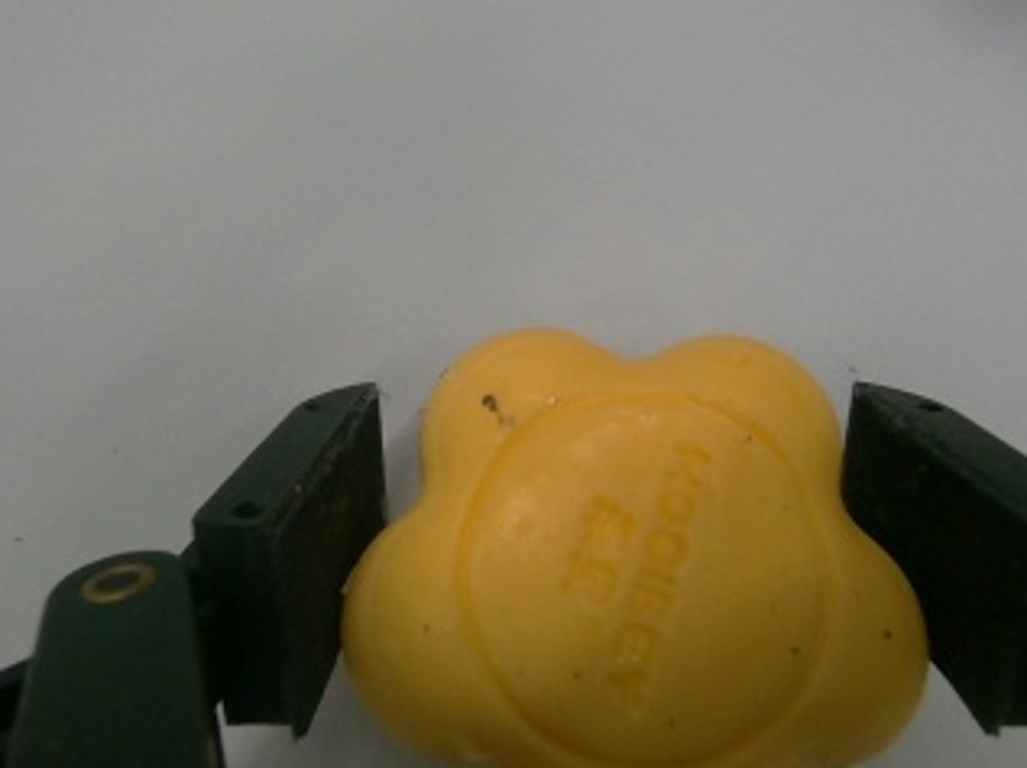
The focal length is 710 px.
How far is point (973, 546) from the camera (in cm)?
7.1
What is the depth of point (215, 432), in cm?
11.3
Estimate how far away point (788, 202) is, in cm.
12.9
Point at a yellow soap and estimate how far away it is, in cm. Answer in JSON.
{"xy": [636, 614], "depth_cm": 7.0}
